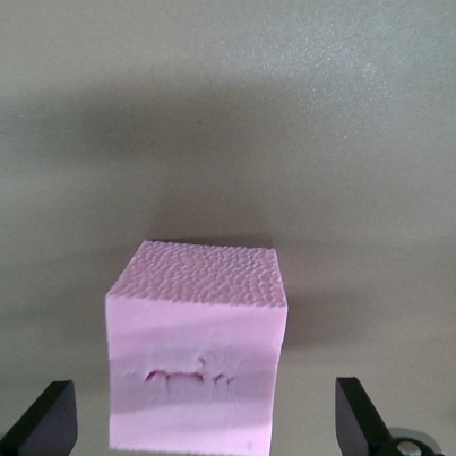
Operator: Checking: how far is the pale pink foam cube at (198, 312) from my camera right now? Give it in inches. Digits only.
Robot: 5.7
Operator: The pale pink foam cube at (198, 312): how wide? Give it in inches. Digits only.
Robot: 2.3
